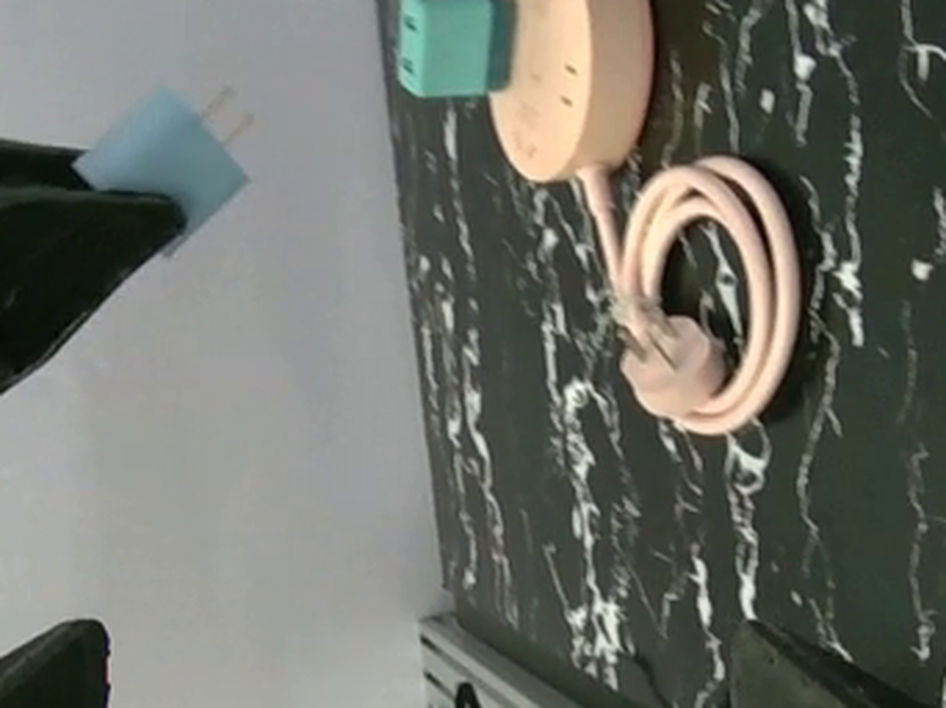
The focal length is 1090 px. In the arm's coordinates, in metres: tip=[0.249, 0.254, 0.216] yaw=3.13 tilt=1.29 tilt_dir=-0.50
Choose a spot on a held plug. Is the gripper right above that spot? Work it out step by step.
Held plug: pixel (167, 147)
Going straight down, the gripper lands: right of the picture
Gap right in the picture ≈ -0.264 m
Gap up in the picture ≈ 0.044 m
Picture right, in the arm's axes = (cos(yaw), sin(yaw)) = (cos(3.13), sin(3.13)) = (-1.000, 0.012)
Picture up, in the arm's axes = (-sin(yaw), cos(yaw)) = (-0.012, -1.000)
Move = gap right × picture right + gap up × picture up = -0.264 × (-1.000, 0.012) + 0.044 × (-0.012, -1.000) = (0.263, -0.047) m
Goal = tip + move = (0.249, 0.254) + (0.263, -0.047) = (0.512, 0.207) m
Distance to move = √(0.263² + (-0.047)²) = 0.267 m
Lined up (within 0.02 m)? 0.267 ≥ 0.02, so no
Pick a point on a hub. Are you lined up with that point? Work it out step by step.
Hub: pixel (573, 6)
Going straight down, the gripper lands: right of the picture
Gap right in the picture ≈ -0.297 m
Gap up in the picture ≈ 0.089 m
Picture right, in the arm's axes = (cos(yaw), sin(yaw)) = (cos(3.13), sin(3.13)) = (-1.000, 0.012)
Picture up, in the arm's axes = (-sin(yaw), cos(yaw)) = (-0.012, -1.000)
Move = gap right × picture right + gap up × picture up = -0.297 × (-1.000, 0.012) + 0.089 × (-0.012, -1.000) = (0.296, -0.093) m
Goal = tip + move = (0.249, 0.254) + (0.296, -0.093) = (0.545, 0.161) m
Distance to move = √(0.296² + (-0.093)²) = 0.310 m
Lined up (within 0.02 m)? 0.310 ≥ 0.02, so no
